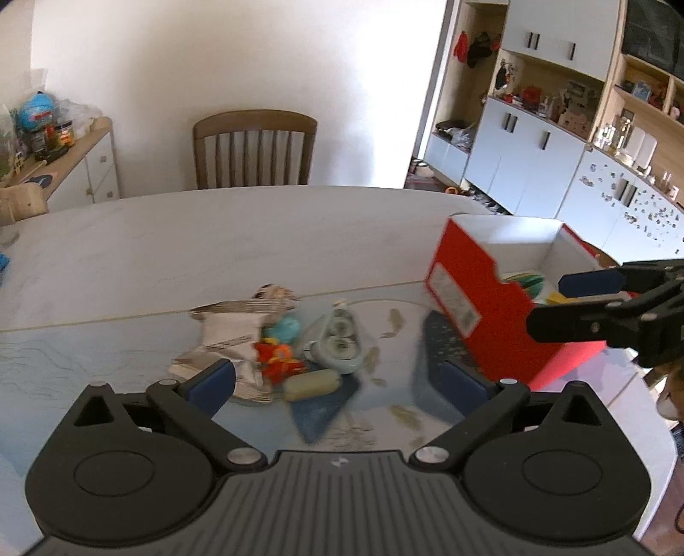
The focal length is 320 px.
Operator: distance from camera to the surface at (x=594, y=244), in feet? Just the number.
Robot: 5.1
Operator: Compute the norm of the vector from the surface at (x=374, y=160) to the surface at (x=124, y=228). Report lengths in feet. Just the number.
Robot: 3.8
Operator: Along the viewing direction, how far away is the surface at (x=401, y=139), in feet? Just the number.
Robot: 4.4
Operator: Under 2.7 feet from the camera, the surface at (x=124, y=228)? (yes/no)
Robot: Yes
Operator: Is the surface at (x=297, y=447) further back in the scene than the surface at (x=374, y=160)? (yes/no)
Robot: No
